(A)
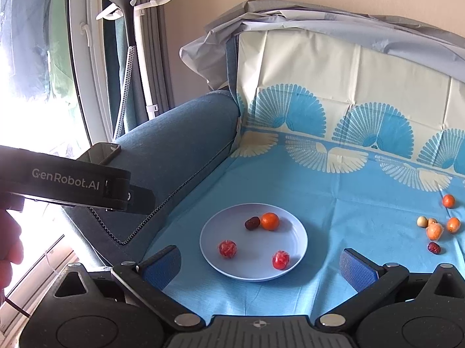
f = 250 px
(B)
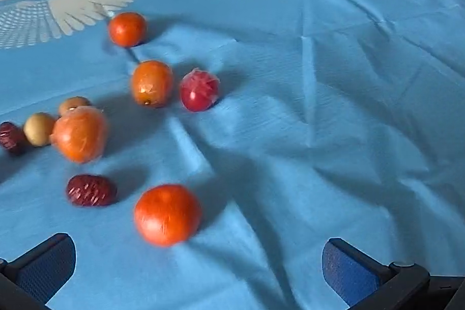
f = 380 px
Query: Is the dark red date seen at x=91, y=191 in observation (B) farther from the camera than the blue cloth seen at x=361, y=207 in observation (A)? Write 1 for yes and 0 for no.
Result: 0
